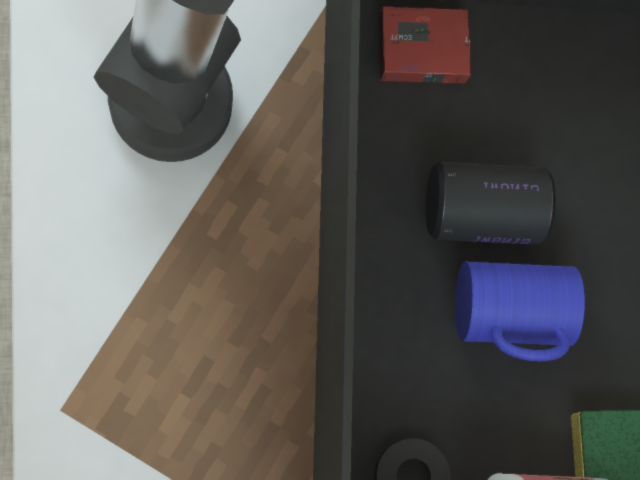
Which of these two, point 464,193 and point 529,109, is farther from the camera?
point 529,109

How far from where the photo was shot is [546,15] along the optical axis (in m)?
1.187

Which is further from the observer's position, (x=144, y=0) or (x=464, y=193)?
(x=464, y=193)

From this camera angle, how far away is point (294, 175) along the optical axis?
3.687ft

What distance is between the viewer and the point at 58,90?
1.119 meters

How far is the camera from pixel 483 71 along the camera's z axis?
3.826 feet

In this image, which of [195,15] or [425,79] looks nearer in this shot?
[195,15]

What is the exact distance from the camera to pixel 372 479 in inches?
41.88

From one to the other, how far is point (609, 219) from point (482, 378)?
8.20 inches

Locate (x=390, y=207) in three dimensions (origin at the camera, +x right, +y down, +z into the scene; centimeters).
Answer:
(6.9, -3.2, 112.4)

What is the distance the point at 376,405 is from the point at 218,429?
0.489ft

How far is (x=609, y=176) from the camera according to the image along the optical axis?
115.5 cm

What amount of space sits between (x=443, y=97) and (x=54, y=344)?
45.0 centimetres

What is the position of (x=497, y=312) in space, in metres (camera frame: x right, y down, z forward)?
(0.160, 0.065, 1.038)

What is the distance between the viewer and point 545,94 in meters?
1.168

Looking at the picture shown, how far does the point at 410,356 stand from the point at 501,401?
9.6 centimetres

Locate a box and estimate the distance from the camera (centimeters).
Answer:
[424,45], 113.9 centimeters

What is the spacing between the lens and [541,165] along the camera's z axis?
1.150 m
